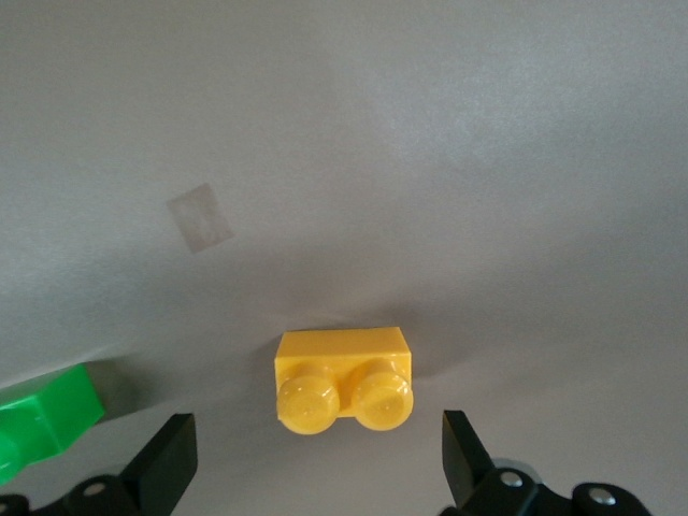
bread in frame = False
pixel of the yellow block = (344, 378)
